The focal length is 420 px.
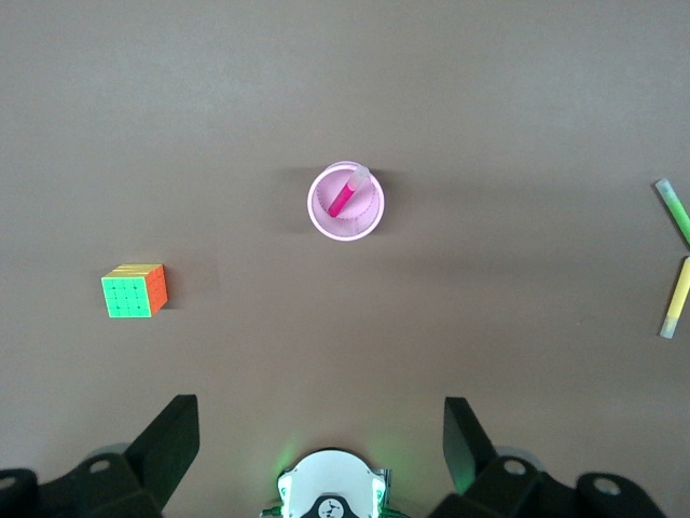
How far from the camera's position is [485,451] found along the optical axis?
4.56 inches

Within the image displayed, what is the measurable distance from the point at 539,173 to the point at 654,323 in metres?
0.318

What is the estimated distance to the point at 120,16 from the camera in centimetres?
51.4

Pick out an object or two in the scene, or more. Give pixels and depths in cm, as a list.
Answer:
- marker [346,199]: 53.1 cm
- cup [369,217]: 53.9 cm

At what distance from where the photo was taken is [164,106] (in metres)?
0.547

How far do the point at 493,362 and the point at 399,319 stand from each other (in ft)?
0.565

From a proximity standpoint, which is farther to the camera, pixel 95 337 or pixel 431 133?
pixel 95 337

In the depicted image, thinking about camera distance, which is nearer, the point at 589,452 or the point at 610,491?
the point at 610,491

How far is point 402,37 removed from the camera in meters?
0.524

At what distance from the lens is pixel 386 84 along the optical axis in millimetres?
541

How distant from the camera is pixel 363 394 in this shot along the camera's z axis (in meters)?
0.688

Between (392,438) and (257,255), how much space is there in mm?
391

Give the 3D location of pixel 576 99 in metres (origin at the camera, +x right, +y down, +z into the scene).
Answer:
(0.302, -0.217, 0.549)

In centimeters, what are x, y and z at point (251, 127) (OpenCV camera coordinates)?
(-12.9, -18.1, 55.7)

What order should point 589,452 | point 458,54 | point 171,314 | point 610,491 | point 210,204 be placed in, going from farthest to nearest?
1. point 589,452
2. point 171,314
3. point 210,204
4. point 458,54
5. point 610,491

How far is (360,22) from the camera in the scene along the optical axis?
51.8 centimetres

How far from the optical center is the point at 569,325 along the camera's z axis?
65.3cm

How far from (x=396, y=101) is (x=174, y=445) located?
51.1 cm
